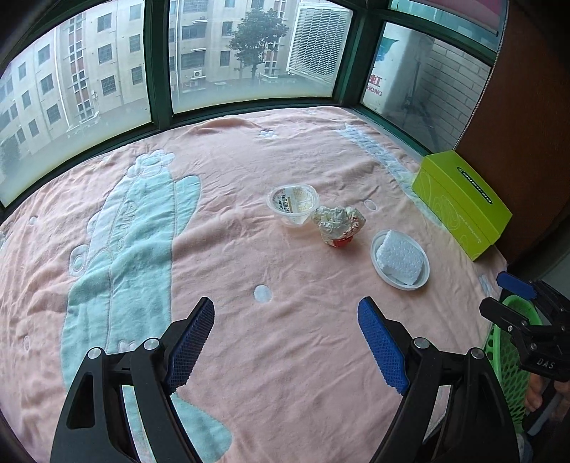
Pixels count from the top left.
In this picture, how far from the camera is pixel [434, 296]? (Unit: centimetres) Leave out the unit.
25.3
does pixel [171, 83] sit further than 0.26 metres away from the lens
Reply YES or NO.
YES
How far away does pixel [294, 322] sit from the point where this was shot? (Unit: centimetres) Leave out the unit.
21.9
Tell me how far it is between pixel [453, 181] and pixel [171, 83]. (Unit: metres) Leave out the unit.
0.647
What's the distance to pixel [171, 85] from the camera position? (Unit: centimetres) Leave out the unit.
38.0
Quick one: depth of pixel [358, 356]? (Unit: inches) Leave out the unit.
7.9
